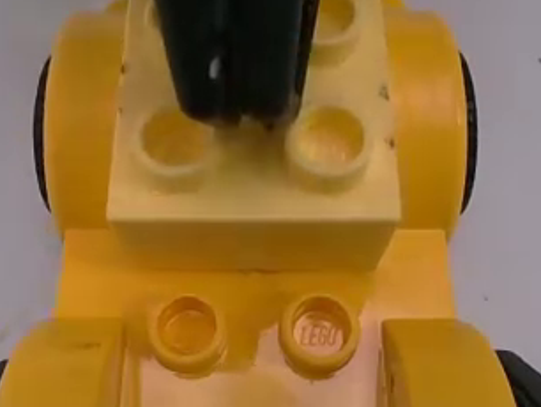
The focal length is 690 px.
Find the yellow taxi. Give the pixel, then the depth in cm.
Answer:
[262, 397], 8.4 cm

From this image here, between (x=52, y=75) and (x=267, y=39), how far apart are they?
0.126ft

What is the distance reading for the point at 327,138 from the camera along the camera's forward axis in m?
0.08

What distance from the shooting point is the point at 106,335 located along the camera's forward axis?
0.08 m

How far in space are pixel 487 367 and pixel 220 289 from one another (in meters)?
0.03

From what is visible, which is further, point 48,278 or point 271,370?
point 48,278

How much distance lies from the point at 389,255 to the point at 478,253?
0.03 meters

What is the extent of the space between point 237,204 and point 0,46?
7.7cm

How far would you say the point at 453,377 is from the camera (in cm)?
7.6

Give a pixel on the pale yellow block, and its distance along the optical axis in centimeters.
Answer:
(253, 191), 7.5 centimeters

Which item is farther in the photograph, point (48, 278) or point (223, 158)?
point (48, 278)

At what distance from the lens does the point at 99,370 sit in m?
0.08

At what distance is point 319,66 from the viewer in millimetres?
78

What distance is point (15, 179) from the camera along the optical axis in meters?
0.12

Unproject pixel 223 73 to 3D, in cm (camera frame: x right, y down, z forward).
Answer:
(-0.5, -1.3, 6.6)

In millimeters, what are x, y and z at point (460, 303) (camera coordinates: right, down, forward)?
(30, 15, 110)

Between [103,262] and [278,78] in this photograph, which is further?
[103,262]

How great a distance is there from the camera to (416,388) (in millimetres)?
75

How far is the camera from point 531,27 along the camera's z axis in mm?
131
